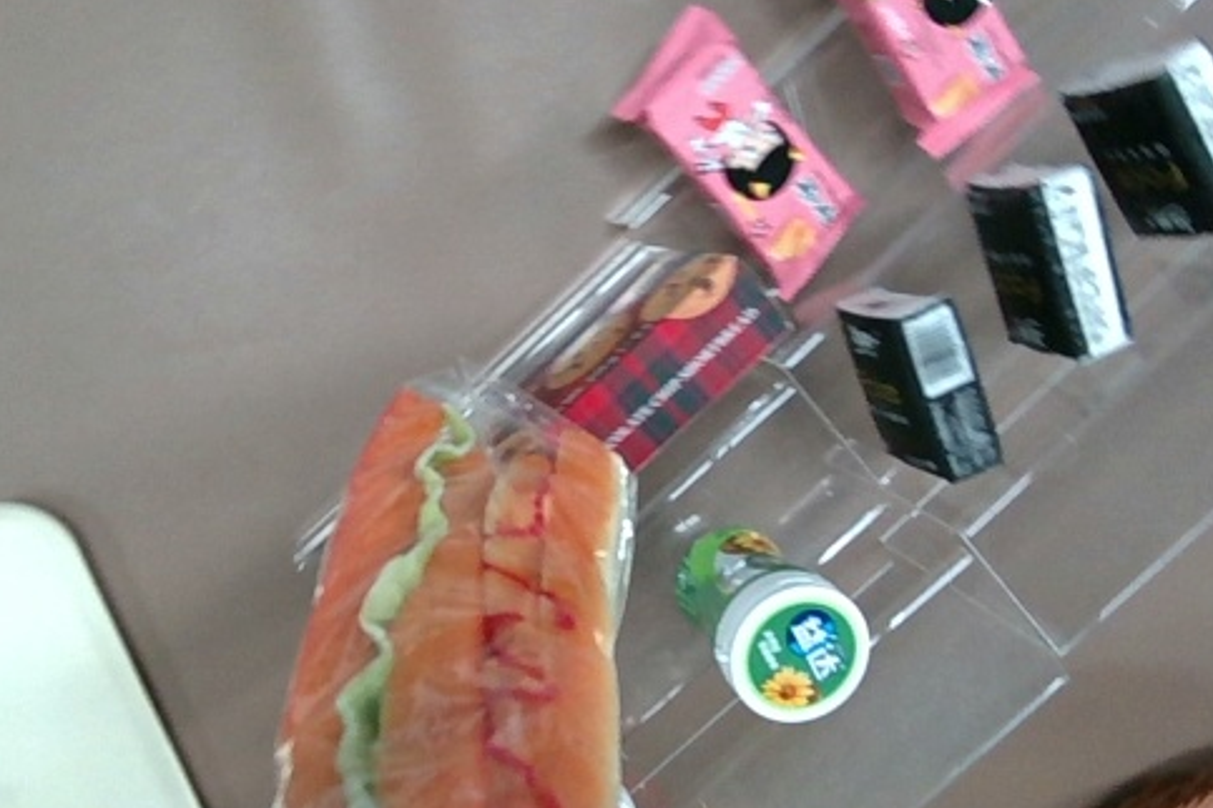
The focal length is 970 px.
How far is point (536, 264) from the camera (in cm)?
48.5
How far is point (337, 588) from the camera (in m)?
0.135
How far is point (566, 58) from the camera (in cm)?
46.7
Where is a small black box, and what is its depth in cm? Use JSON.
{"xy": [907, 342], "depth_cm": 36.3}
